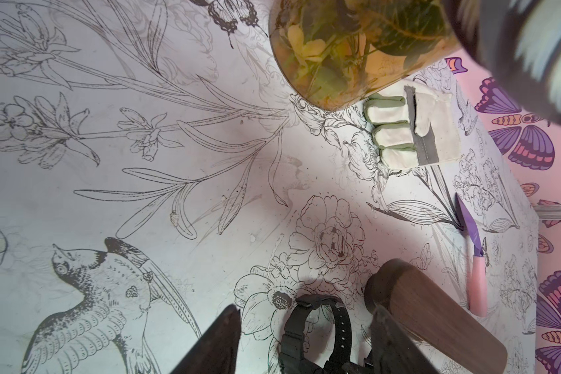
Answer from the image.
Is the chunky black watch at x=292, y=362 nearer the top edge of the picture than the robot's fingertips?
No.
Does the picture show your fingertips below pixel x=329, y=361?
No.
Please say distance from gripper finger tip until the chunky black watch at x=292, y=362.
The gap is 1.2 inches.
